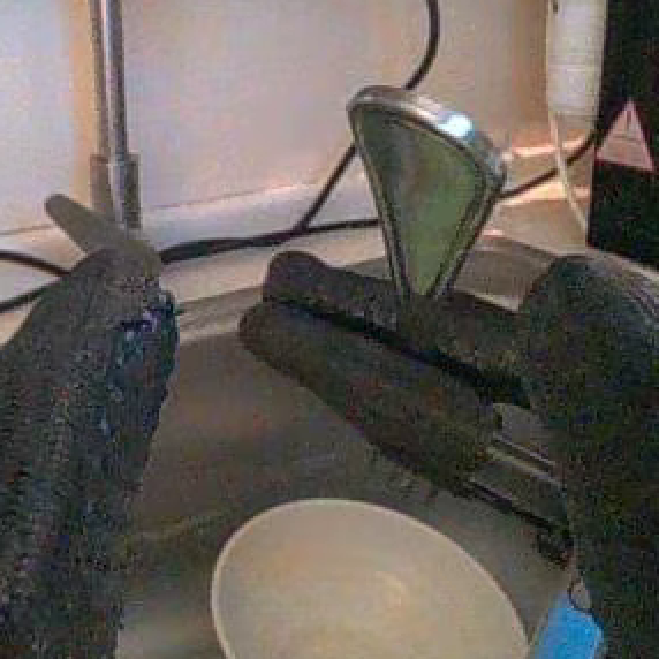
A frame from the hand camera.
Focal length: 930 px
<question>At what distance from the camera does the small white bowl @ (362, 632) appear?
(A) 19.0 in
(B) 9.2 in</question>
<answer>A</answer>
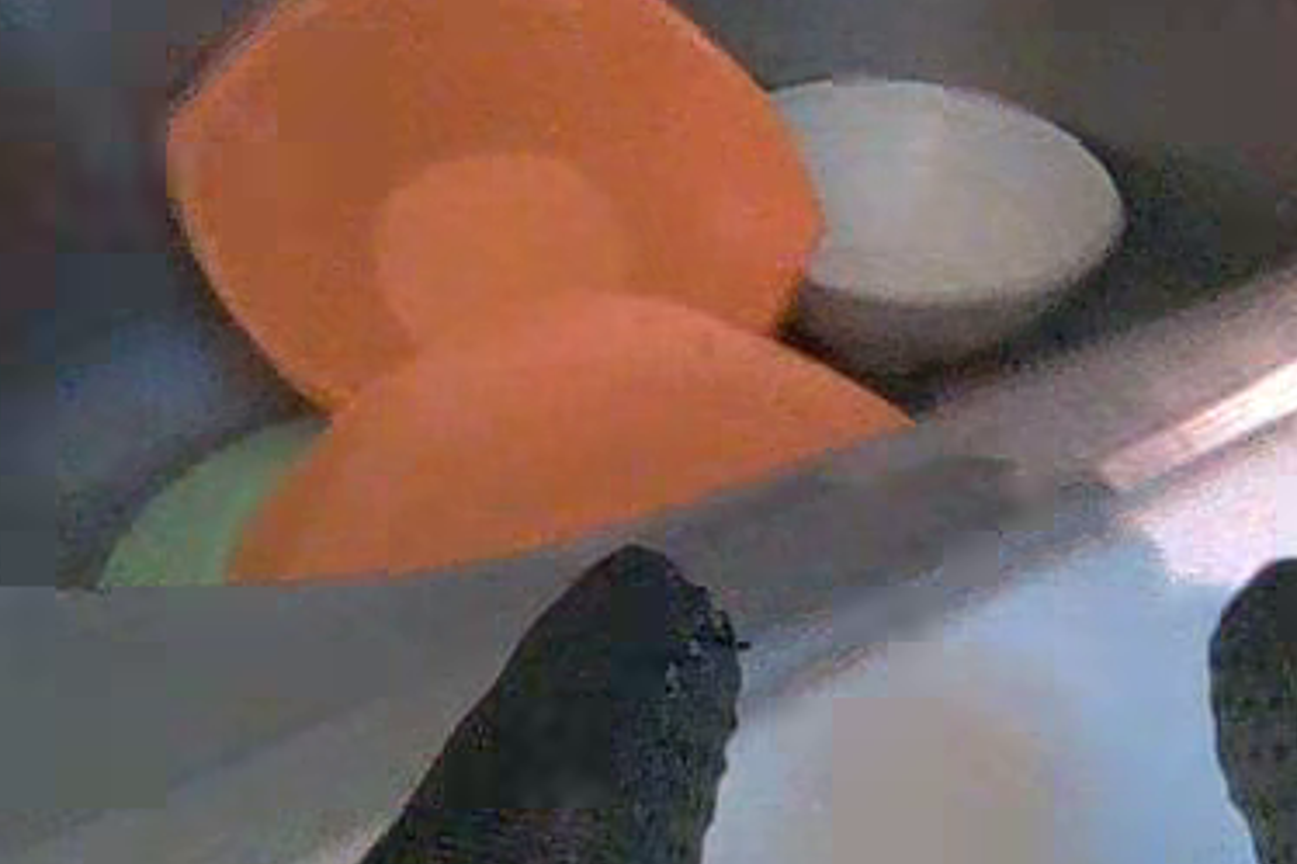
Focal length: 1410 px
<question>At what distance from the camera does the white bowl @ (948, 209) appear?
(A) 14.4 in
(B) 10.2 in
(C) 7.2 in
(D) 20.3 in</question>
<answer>D</answer>
